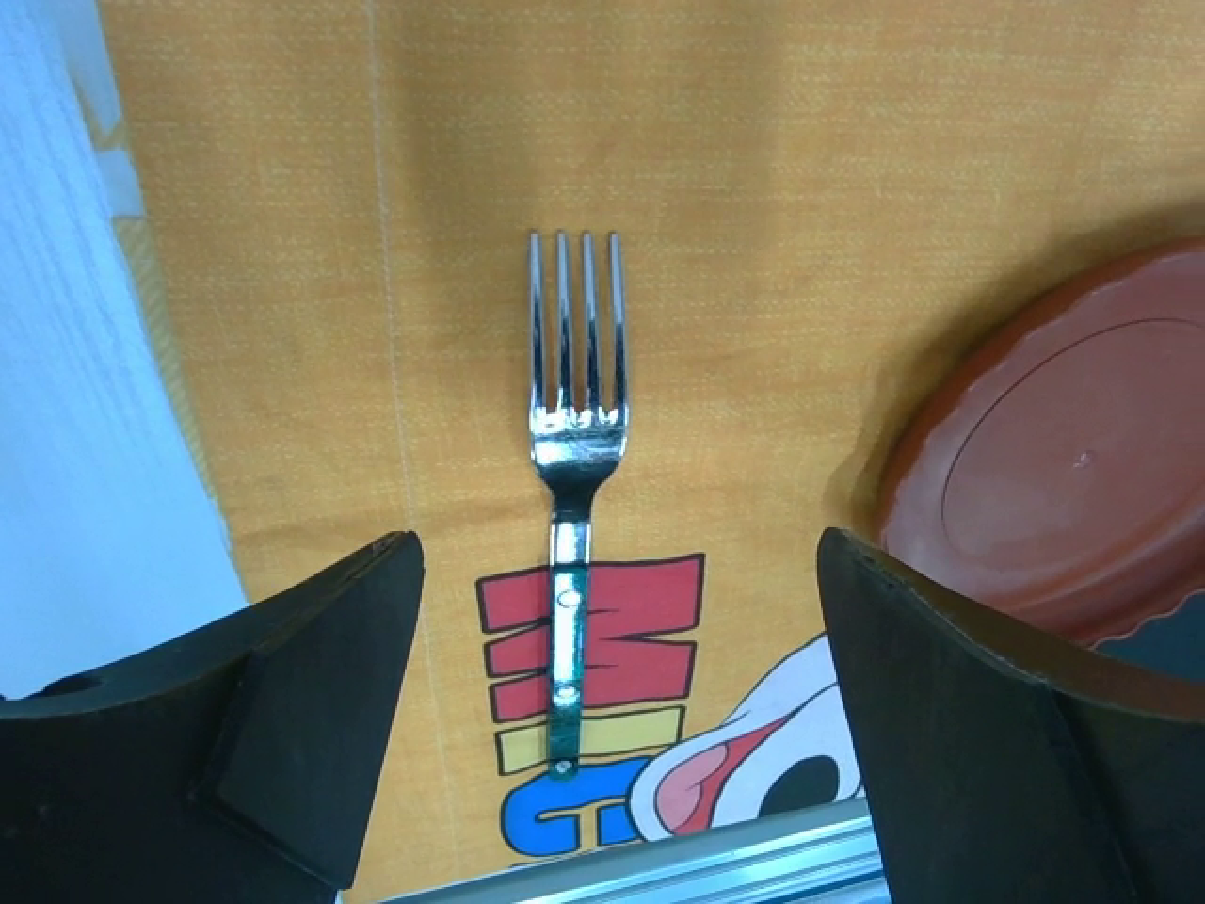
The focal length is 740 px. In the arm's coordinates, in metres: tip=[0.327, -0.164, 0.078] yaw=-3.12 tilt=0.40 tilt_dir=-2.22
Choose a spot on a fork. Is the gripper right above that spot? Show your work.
Fork: at (578, 443)
Spot straight below the gripper: (568, 428)
Offset right in the picture: about 0.002 m
Offset up in the picture: about -0.005 m
Picture right, in the arm's axes = (cos(yaw), sin(yaw)) = (cos(-3.12), sin(-3.12)) = (-1.000, -0.022)
Picture up, in the arm's axes = (-sin(yaw), cos(yaw)) = (0.022, -1.000)
Move = offset right * picture right + offset up * picture up = 0.002 * (-1.000, -0.022) + (-0.005) * (0.022, -1.000) = (-0.002, 0.005) m
Target = tip + move = (0.327, -0.164) + (-0.002, 0.005) = (0.325, -0.159) m
Length of the move = sqrt((-0.002)^2 + 0.005^2) = 0.005 m
Lined up (within 0.02 m)? 0.005 < 0.02, so yes
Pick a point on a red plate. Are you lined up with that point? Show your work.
Red plate: at (1044, 484)
Spot straight below the gripper: (568, 428)
Offset right in the picture: about 0.168 m
Offset up in the picture: about -0.052 m
Picture right, in the arm's axes = (cos(yaw), sin(yaw)) = (cos(-3.12), sin(-3.12)) = (-1.000, -0.022)
Picture up, in the arm's axes = (-sin(yaw), cos(yaw)) = (0.022, -1.000)
Move = offset right * picture right + offset up * picture up = 0.168 * (-1.000, -0.022) + (-0.052) * (0.022, -1.000) = (-0.169, 0.048) m
Target = tip + move = (0.327, -0.164) + (-0.169, 0.048) = (0.158, -0.116) m
Length of the move = sqrt((-0.169)^2 + 0.048^2) = 0.176 m
Lined up (within 0.02 m)? 0.176 >= 0.02, so no
